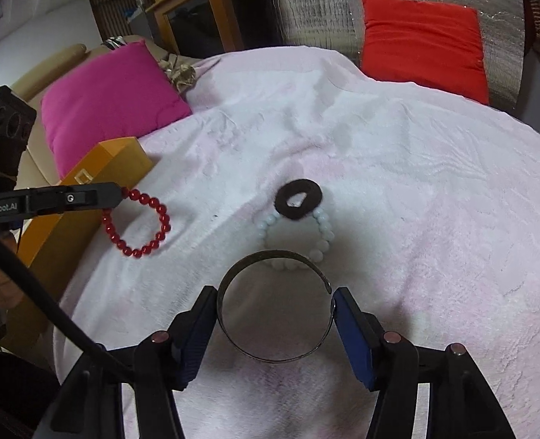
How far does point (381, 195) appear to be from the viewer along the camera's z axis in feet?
0.616

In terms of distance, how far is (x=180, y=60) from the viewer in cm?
73.0

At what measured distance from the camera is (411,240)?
0.506 feet

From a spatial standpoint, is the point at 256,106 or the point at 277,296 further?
the point at 256,106

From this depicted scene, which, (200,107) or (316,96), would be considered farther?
(200,107)

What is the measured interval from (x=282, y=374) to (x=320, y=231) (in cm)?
10.7

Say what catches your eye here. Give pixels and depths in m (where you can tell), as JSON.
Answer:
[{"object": "white round-bead bracelet", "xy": [324, 240]}, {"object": "red square cushion", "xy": [420, 40]}, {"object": "flat dark brown fuzzy ring", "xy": [299, 199]}, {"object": "pale pink-white terry towel", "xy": [405, 188], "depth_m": 0.185}, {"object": "magenta cushion", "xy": [110, 98], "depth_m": 0.420}]

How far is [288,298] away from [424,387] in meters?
0.108

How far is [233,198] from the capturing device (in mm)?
240

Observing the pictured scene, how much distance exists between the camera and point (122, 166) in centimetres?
26.3

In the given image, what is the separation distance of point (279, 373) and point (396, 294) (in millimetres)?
88

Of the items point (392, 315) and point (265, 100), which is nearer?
point (392, 315)

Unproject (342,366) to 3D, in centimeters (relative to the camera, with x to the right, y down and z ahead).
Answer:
(4.1, 8.3, 11.2)

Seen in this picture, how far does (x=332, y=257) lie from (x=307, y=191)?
66 mm

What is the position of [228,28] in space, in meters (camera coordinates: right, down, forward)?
(-0.156, -0.717, 0.673)

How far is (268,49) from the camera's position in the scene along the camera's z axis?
21.85 inches

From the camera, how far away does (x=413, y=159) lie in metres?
0.211

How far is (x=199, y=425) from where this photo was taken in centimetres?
10.3
